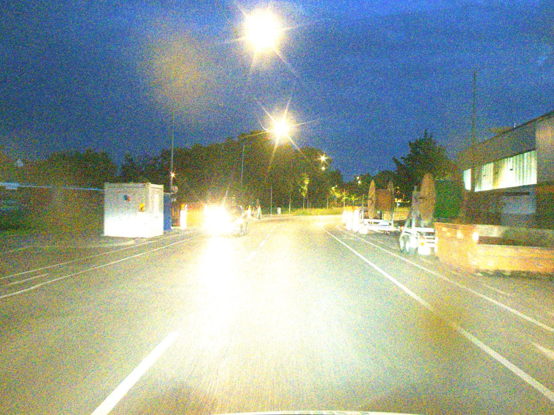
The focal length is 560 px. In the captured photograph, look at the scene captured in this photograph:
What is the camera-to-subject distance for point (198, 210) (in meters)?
41.5

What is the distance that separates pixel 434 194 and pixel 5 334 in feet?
50.1

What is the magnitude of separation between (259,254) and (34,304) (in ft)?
28.4

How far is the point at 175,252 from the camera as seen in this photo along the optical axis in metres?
18.2

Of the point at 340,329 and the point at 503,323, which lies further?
the point at 503,323

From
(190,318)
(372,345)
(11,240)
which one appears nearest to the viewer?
(372,345)

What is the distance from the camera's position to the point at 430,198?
781 inches

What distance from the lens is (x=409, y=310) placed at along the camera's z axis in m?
8.59

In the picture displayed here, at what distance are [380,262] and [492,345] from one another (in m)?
9.01

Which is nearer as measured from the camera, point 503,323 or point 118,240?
point 503,323

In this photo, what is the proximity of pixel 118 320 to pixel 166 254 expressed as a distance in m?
9.85

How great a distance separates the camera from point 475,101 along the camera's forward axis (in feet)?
129

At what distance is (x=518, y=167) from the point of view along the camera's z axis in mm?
41658

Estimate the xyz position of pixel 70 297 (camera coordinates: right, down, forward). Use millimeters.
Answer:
(-3570, 1487, 9828)

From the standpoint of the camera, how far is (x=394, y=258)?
16.9 meters

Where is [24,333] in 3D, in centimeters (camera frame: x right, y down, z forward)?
(-313, 149, 706)

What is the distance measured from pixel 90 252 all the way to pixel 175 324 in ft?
38.6

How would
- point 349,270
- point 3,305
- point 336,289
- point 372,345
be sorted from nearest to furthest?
point 372,345, point 3,305, point 336,289, point 349,270

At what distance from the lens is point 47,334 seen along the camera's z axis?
701 cm

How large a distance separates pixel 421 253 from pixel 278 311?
11494mm

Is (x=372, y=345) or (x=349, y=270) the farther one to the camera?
(x=349, y=270)

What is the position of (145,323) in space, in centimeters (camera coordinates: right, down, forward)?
(-177, 149, 763)

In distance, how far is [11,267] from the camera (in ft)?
47.3
